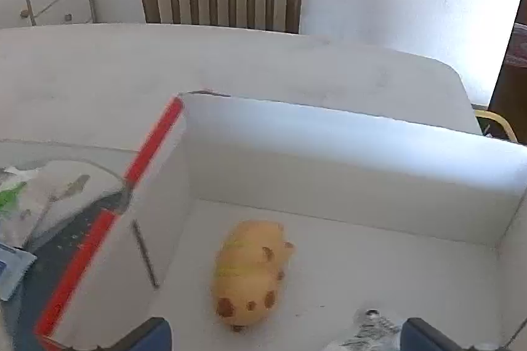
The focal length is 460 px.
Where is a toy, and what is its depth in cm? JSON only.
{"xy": [252, 260], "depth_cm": 30.5}
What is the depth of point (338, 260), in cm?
36.1
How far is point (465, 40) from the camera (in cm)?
120.1
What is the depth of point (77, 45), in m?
0.618
